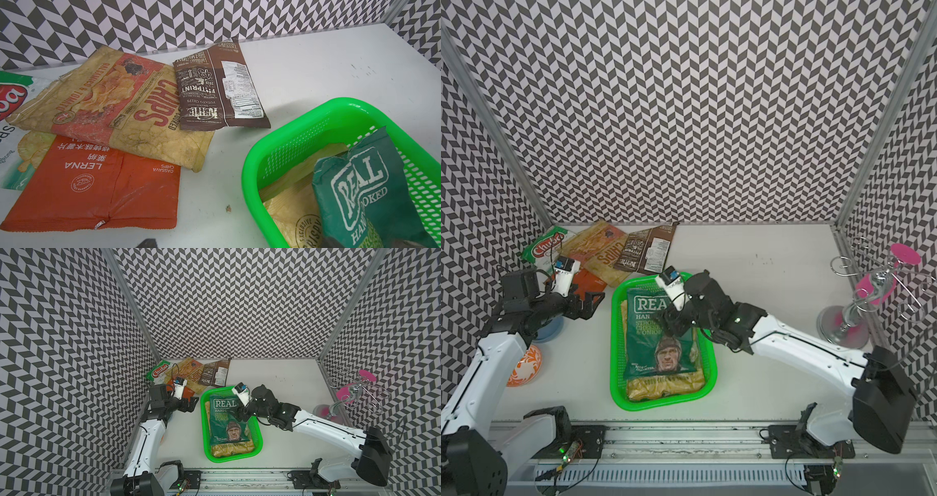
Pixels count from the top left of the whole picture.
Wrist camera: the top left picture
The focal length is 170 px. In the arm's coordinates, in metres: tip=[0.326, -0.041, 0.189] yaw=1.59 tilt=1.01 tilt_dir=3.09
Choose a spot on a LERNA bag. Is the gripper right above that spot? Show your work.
LERNA bag: pixel (90, 188)
Going straight down, the gripper lands at: (215, 246)
Offset right in the image ≈ -0.173 m
Offset up in the image ≈ 0.062 m
Image right, in the arm's axes = (cos(yaw), sin(yaw)) = (cos(1.59), sin(1.59)) = (-0.019, 1.000)
Image up, in the arm's axes = (-sin(yaw), cos(yaw)) = (-1.000, -0.019)
Move = offset right × image right + offset up × image up = -0.173 × (-0.019, 1.000) + 0.062 × (-1.000, -0.019) = (-0.059, -0.174) m
Target = tip + move = (0.326, -0.041) + (-0.059, -0.174) = (0.267, -0.215) m
Distance to move = √((-0.059)² + (-0.174)²) = 0.184 m
Lined up (within 0.02 m)? 0.184 ≥ 0.02, so no
